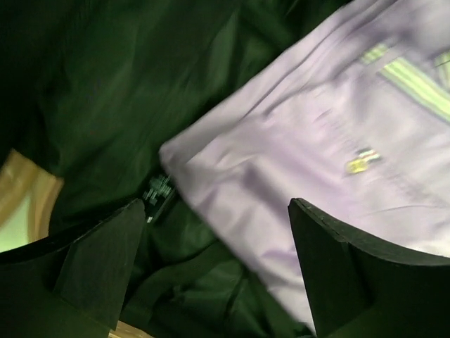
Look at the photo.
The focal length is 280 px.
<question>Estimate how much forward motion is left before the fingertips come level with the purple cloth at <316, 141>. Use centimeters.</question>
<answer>11.3</answer>
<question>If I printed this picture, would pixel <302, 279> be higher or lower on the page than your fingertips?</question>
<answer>lower</answer>
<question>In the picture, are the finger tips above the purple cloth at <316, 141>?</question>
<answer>no</answer>
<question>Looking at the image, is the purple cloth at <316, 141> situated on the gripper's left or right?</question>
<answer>right</answer>
